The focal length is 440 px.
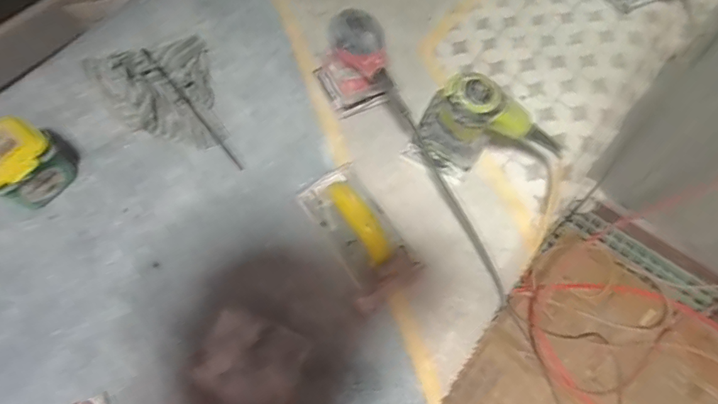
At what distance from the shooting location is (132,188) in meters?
0.64

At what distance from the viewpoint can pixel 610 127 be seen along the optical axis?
0.72 m

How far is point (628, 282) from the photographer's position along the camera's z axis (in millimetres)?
1386

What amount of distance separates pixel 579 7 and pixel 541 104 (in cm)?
23.9

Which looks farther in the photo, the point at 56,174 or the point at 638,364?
the point at 638,364

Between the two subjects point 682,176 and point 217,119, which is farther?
point 682,176

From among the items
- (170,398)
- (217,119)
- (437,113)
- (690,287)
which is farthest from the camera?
(690,287)

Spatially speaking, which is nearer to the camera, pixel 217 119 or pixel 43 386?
pixel 43 386

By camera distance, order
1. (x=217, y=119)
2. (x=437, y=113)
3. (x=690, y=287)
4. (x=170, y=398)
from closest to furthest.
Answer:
(x=170, y=398) < (x=437, y=113) < (x=217, y=119) < (x=690, y=287)

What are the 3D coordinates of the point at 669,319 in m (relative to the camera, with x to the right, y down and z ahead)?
(0.924, 0.348, 1.300)

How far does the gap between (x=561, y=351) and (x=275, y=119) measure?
1.08m

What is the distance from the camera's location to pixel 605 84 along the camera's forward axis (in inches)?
27.99

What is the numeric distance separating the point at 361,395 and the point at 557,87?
55.5 cm

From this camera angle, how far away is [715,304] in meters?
1.34

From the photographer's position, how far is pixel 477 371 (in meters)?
1.24

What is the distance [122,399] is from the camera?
1.701 ft

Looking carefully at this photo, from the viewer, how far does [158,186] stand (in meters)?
0.64

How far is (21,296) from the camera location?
0.57 metres

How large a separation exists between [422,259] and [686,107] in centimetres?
89.6

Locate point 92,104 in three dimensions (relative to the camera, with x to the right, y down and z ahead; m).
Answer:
(-0.434, -0.158, 0.713)

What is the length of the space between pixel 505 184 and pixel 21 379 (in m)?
0.67

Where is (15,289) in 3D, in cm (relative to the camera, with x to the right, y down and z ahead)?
(-45.2, 11.5, 57.6)

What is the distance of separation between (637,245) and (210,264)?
141.4cm
